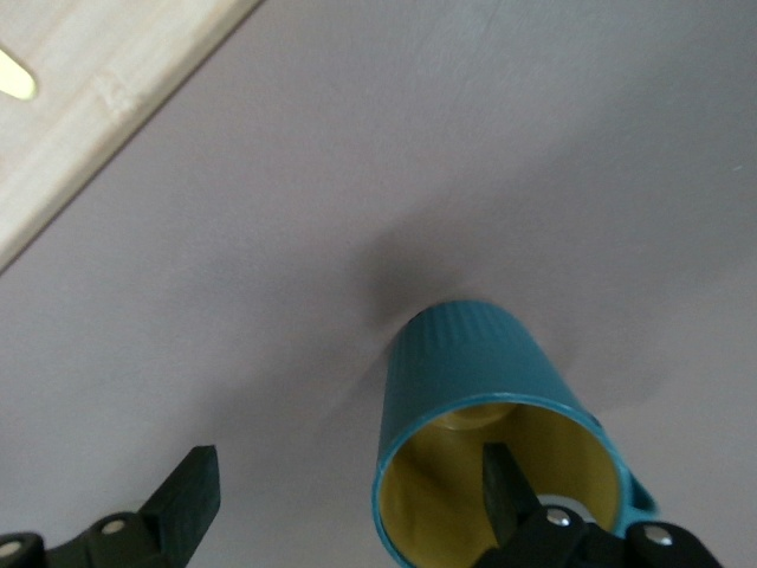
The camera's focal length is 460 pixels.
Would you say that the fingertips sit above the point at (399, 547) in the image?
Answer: yes
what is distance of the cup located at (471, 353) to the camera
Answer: 6.4 inches
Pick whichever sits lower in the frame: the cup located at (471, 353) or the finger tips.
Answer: the finger tips
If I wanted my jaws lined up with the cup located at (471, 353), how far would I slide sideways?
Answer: 1.7 inches right
